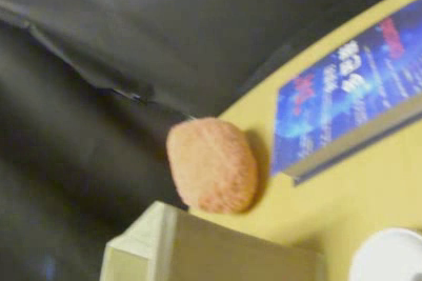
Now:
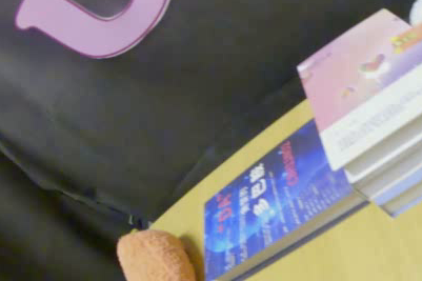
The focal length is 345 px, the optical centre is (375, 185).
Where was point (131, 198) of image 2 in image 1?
[191, 96]
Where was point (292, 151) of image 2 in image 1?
[395, 26]
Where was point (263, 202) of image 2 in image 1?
[356, 77]
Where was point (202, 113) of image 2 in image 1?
[284, 2]
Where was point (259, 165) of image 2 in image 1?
[351, 43]
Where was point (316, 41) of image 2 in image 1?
out of view
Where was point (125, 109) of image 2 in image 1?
out of view
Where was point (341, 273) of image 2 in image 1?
out of view
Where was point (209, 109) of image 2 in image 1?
out of view
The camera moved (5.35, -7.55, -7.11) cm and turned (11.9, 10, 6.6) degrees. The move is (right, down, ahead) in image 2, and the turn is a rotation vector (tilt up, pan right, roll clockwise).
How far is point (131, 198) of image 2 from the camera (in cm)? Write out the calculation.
Same point in image 1: (191, 96)
Lens distortion: too large to triangulate
Depth by eye: about 70.1 cm
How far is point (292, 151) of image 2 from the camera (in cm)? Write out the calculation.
Same point in image 1: (395, 26)
Lens distortion: too large to triangulate
Depth by eye: about 47.4 cm
